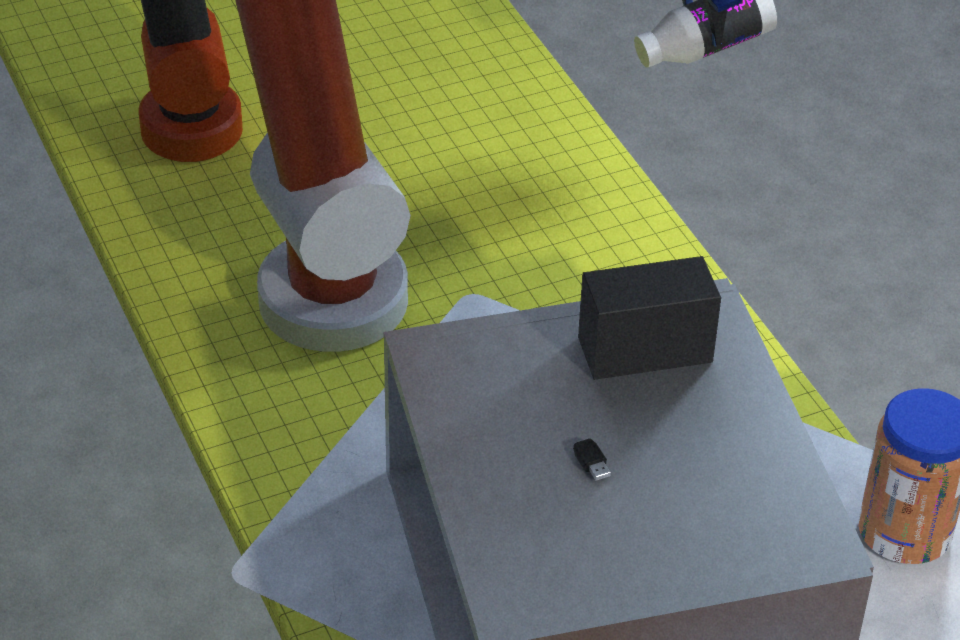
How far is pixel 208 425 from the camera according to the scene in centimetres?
183.0

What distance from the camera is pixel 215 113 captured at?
2086 mm

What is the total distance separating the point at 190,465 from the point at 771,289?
94.1 centimetres

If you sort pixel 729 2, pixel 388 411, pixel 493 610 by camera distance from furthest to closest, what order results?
pixel 729 2
pixel 388 411
pixel 493 610

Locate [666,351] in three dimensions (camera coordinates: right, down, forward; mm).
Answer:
(143, 24, 1644)

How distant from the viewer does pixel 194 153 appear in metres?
2.075

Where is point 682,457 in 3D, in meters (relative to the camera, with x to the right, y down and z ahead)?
(0.150, 0.102, 1.591)

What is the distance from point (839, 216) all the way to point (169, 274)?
67.36 inches

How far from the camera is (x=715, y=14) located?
1.880m

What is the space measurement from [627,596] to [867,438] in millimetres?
1654

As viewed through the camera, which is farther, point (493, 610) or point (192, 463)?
point (192, 463)

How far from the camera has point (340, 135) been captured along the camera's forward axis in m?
1.766

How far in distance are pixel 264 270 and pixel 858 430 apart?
1.402 meters

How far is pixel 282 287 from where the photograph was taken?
1.906 m

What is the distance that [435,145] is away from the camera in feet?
6.929

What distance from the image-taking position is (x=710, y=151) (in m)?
3.556

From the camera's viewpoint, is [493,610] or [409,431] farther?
[409,431]

